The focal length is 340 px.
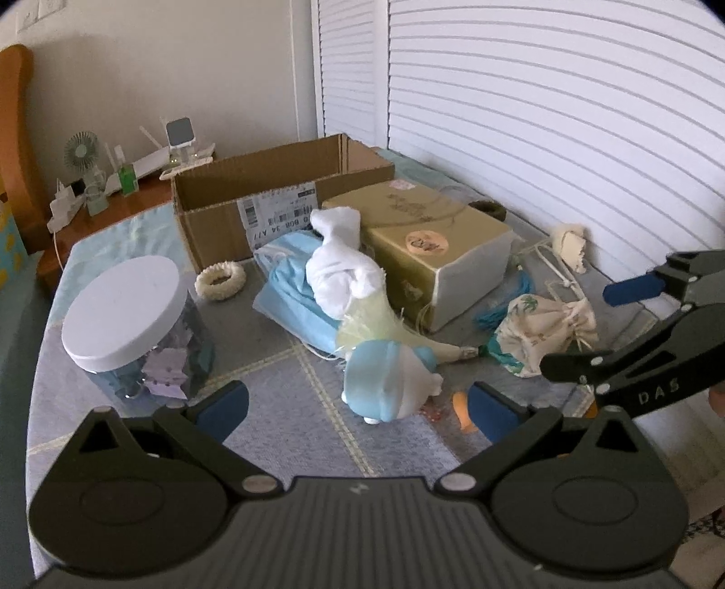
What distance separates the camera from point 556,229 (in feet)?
0.99

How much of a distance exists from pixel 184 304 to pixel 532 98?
1.351 feet

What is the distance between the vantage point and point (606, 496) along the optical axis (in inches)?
1.75

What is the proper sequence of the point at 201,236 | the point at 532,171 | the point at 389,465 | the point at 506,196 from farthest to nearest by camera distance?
the point at 506,196
the point at 532,171
the point at 201,236
the point at 389,465

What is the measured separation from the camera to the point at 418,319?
24.0 cm

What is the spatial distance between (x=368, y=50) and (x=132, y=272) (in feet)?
2.22

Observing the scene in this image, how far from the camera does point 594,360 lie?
13.9 cm

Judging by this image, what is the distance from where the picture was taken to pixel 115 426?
2.70 inches

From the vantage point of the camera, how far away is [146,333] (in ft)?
0.53

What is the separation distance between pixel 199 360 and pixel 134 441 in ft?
0.53

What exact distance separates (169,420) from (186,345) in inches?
5.34

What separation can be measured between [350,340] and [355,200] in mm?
130

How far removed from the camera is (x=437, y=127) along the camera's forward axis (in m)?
0.47

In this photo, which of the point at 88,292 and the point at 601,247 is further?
the point at 601,247

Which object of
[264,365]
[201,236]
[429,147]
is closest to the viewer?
[264,365]

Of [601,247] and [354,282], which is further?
[601,247]

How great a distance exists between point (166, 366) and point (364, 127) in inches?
28.78

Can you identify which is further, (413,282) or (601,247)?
(601,247)

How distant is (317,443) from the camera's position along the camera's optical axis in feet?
0.61

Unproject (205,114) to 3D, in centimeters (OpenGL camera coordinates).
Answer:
(-45.6, 56.4, -81.4)

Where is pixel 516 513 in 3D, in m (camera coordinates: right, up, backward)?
(0.028, -0.037, -0.047)

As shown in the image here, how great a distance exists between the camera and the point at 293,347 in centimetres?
24.2

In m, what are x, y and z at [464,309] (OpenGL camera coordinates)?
(0.083, -0.004, -0.256)
